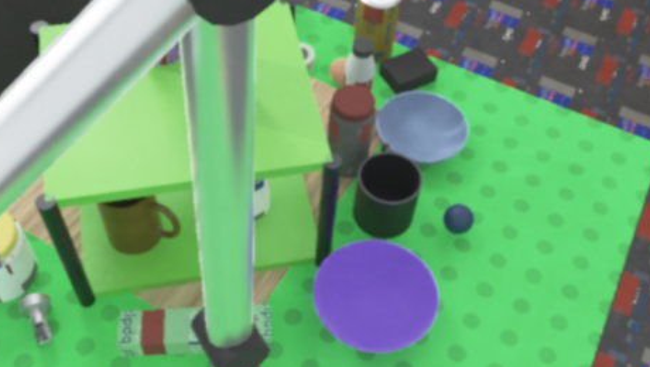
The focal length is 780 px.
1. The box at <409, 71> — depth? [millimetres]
roughly 1222 mm
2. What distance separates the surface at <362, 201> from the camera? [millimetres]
roughly 1029 mm
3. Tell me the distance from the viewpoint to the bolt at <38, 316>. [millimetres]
roughly 941 mm
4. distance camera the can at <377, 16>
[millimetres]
roughly 1185 mm
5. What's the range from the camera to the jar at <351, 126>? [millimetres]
roughly 1030 mm
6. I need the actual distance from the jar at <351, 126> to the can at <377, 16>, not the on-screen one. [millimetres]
roughly 239 mm
